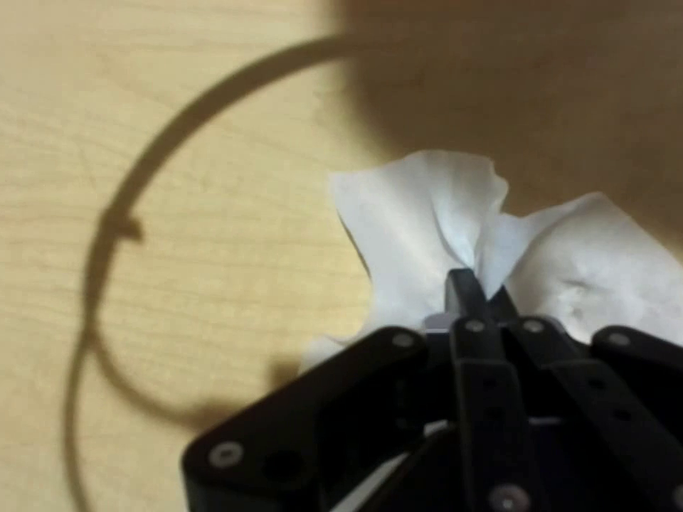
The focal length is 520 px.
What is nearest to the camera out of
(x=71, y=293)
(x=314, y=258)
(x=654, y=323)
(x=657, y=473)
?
(x=657, y=473)

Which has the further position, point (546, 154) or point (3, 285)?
point (3, 285)

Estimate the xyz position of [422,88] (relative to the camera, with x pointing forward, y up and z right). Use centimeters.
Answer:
(18.8, 6.1, 3.0)

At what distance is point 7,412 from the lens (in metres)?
0.215

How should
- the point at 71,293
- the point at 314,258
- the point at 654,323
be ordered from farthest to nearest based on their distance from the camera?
the point at 71,293
the point at 314,258
the point at 654,323

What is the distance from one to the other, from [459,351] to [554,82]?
0.373 ft

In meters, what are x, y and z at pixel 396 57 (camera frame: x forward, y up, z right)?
(0.191, 0.073, 0.020)

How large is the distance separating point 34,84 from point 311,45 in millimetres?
119

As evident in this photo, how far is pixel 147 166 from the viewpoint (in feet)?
0.694

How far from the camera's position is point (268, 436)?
0.301 feet

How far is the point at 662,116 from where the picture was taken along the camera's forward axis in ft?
0.545

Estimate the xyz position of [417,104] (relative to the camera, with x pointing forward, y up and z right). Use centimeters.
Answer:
(18.7, 5.5, 2.8)

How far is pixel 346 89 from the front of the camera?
195 mm

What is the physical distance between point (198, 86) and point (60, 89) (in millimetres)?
61

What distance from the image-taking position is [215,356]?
0.646ft

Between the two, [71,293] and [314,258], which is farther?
[71,293]

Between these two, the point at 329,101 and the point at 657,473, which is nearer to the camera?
the point at 657,473

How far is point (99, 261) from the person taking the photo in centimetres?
21.2

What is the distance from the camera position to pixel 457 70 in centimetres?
18.5

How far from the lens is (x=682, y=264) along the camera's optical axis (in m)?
0.160

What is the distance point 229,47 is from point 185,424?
14.5 cm

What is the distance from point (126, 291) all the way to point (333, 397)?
5.34 inches

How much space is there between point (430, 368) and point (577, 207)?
0.082 m
